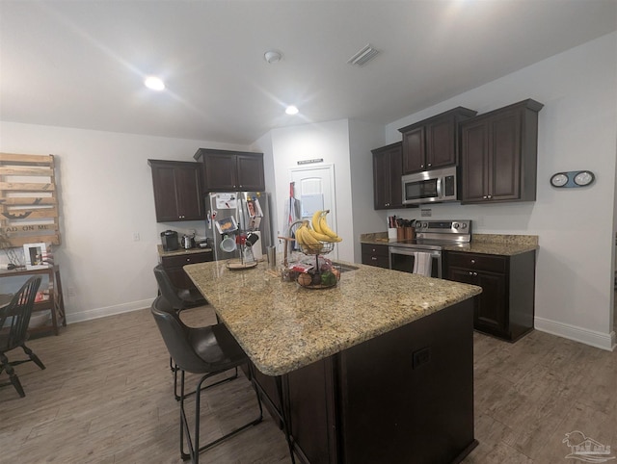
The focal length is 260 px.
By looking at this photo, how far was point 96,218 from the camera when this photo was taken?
367 centimetres

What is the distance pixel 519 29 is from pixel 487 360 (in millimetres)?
2674

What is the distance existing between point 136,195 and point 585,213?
5371mm

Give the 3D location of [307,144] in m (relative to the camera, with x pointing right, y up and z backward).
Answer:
(-0.02, 1.32, -3.87)

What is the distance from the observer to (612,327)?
227 cm

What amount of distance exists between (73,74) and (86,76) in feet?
0.28

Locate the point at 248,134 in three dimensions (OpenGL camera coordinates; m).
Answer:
(-0.97, 1.58, -4.14)

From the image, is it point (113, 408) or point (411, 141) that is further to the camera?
point (411, 141)

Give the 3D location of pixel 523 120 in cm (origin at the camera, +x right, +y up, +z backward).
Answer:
(199, 103, -238)

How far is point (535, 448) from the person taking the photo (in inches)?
54.4

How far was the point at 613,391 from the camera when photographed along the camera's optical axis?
68.4 inches

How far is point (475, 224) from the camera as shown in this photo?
3.09 meters

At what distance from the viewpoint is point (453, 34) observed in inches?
79.0

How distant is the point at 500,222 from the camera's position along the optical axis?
286cm

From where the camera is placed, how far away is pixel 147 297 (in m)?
4.01

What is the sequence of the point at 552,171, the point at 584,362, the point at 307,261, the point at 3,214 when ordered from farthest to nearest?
the point at 3,214, the point at 552,171, the point at 584,362, the point at 307,261

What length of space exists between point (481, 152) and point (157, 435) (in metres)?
3.64

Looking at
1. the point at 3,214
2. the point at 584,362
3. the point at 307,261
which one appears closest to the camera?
the point at 307,261

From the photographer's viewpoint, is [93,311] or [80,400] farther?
[93,311]

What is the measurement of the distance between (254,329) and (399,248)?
269cm

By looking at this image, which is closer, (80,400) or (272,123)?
(80,400)

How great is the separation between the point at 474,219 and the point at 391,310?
2688 millimetres

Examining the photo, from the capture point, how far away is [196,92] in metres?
2.72
